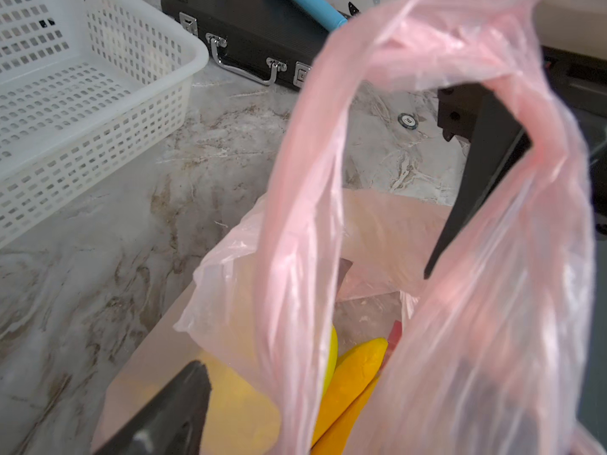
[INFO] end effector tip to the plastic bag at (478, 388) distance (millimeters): 46
